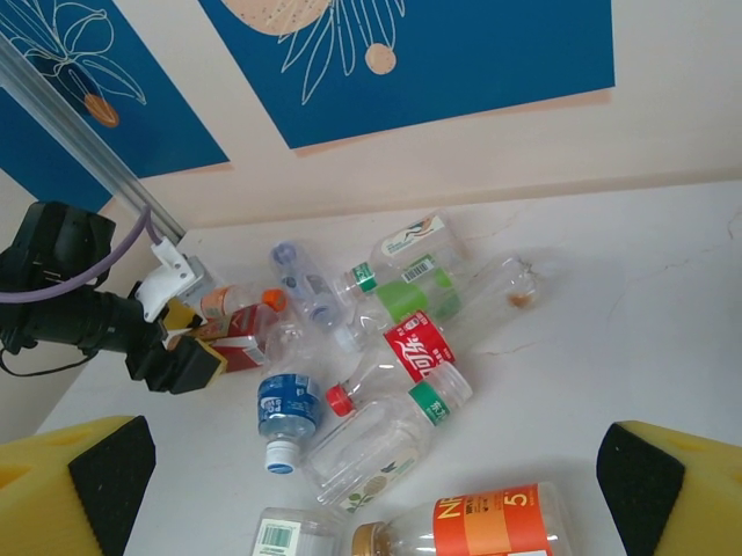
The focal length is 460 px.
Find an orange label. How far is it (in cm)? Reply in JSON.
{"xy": [490, 524], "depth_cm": 30.2}
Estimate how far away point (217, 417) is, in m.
0.55
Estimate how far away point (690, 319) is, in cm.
39.7
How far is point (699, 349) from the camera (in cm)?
37.7
